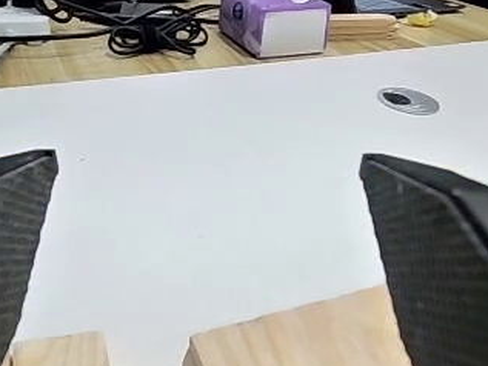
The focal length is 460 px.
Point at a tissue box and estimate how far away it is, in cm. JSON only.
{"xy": [262, 20], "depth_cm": 55.4}
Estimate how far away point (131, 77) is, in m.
0.519
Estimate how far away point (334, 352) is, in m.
0.191
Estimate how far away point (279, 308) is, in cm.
24.6
